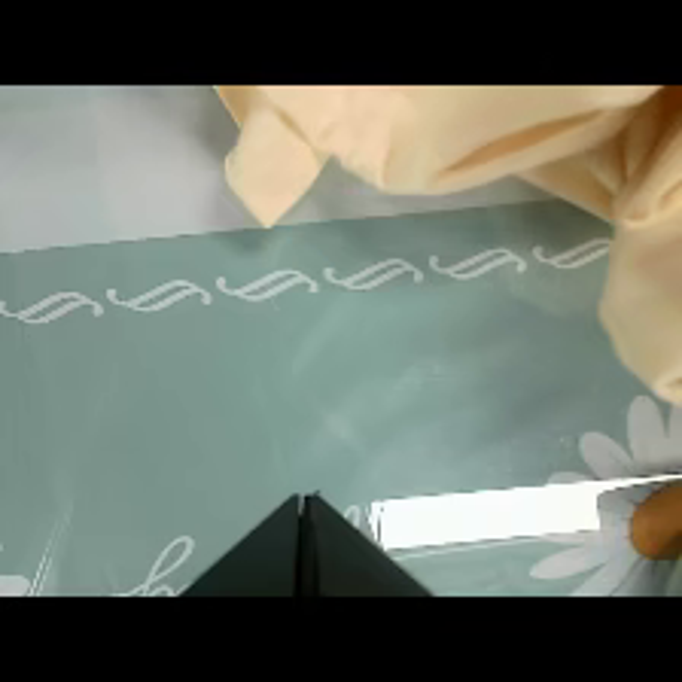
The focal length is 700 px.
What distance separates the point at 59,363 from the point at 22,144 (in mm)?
74

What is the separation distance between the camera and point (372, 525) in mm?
290

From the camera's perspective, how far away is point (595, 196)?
0.785 feet

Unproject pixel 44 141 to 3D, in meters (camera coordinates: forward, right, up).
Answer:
(0.220, -0.079, 0.075)

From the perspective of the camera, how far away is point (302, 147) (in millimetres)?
223

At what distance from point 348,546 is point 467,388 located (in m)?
0.131

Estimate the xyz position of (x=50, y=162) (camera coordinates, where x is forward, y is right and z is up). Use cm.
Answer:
(22.2, -7.8, 6.9)

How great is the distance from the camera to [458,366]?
266 mm

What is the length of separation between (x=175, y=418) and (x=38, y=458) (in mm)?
54

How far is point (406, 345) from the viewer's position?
26.0 centimetres

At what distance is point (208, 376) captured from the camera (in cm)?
25.6

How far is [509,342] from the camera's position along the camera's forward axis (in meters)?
0.264

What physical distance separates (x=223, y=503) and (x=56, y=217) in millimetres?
124

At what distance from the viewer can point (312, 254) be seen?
24.4cm

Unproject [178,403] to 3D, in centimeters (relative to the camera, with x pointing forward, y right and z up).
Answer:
(25.9, -4.4, -0.9)

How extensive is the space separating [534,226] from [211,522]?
167 mm

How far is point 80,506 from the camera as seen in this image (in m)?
0.272

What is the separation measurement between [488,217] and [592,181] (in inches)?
1.40
